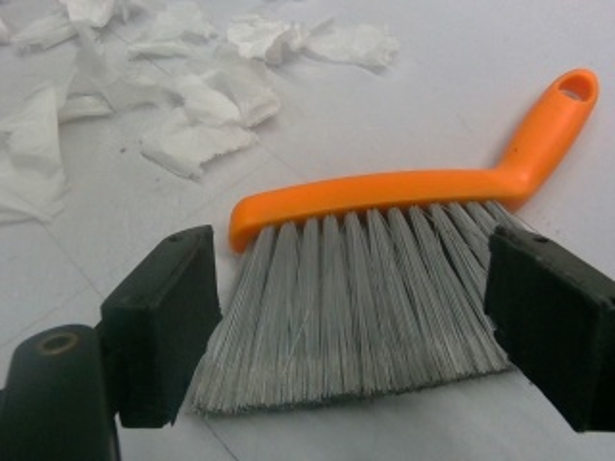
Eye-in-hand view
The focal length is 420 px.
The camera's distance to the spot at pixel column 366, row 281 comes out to fourteen centimetres.
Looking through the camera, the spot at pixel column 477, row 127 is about twenty-one centimetres away.
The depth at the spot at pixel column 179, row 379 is seven centimetres.
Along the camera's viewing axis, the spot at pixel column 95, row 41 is twenty-three centimetres out.
